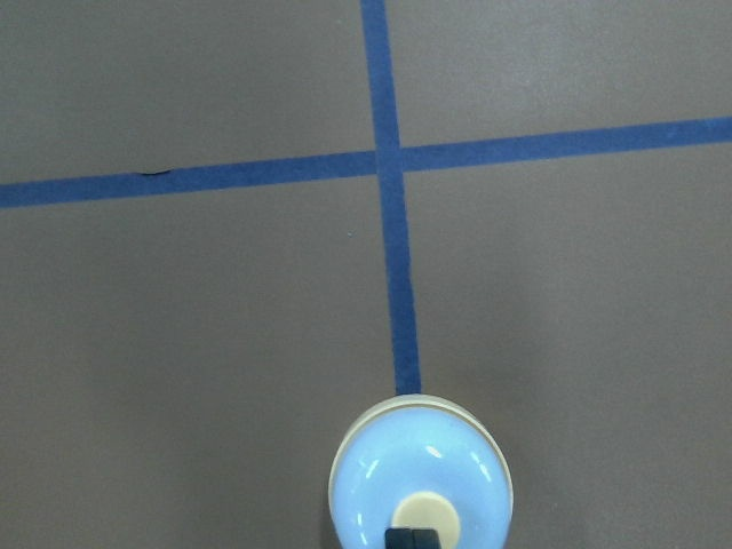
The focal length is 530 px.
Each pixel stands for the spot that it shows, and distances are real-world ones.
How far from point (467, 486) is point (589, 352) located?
0.238 ft

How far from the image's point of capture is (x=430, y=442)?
177 millimetres

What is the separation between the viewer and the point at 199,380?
212 mm

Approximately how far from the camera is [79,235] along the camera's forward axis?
0.719 ft

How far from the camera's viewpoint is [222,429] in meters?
0.209

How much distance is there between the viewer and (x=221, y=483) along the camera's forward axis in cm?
20.8

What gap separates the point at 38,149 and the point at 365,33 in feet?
0.480

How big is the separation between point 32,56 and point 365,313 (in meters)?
0.182

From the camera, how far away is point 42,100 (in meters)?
0.224

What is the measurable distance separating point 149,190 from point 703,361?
229mm

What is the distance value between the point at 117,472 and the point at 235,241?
10.4cm

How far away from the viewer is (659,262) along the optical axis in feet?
0.668

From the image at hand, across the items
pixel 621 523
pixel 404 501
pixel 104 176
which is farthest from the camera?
pixel 104 176

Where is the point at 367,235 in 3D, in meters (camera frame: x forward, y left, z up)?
(0.213, -0.001, 0.015)

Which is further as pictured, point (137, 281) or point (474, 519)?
point (137, 281)

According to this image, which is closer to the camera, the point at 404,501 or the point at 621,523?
the point at 404,501

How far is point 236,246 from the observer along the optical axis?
0.708ft

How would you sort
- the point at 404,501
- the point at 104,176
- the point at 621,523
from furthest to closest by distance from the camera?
the point at 104,176 > the point at 621,523 > the point at 404,501

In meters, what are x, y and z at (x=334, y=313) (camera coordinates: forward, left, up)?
(0.211, 0.013, -0.017)

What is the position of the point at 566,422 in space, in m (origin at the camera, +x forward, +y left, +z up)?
(0.201, -0.076, -0.057)

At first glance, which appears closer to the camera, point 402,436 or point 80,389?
point 402,436

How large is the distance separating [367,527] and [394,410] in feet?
0.129

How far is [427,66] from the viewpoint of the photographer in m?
0.215
